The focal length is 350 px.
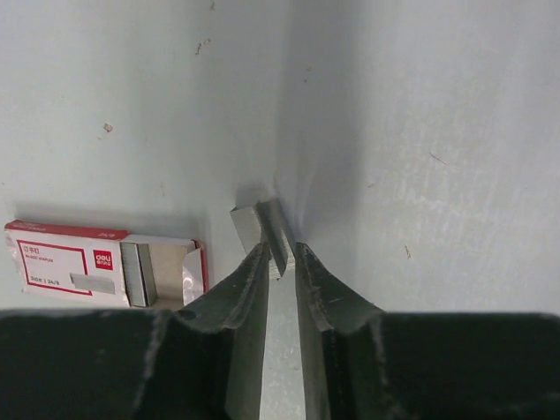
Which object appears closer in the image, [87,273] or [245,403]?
[245,403]

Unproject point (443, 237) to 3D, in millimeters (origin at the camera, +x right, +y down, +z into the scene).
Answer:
(66, 11, 137)

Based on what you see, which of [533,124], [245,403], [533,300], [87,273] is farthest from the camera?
[87,273]

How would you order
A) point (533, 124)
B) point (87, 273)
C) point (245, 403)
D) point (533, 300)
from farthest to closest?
point (87, 273) → point (533, 300) → point (533, 124) → point (245, 403)

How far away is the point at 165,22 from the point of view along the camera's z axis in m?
0.13

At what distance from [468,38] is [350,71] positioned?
0.04m

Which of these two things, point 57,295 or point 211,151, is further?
point 57,295

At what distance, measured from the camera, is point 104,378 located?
0.100 feet

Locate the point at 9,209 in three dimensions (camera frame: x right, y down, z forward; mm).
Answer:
(-142, 0, 181)

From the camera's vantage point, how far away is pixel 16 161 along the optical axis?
16.9 cm

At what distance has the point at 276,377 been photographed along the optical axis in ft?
0.59

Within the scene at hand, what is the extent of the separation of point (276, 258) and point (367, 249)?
39mm

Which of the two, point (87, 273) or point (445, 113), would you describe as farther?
point (87, 273)

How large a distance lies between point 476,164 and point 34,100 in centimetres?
18.9

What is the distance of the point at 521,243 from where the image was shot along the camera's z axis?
0.13m

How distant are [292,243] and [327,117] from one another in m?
0.06

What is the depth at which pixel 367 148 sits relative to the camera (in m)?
0.13

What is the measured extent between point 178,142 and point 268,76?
47 mm

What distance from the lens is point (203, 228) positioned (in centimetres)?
15.9

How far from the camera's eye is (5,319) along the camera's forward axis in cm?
3.4

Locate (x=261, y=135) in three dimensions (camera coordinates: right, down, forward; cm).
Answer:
(-0.8, -3.0, 13.9)

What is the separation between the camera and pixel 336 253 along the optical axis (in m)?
0.15
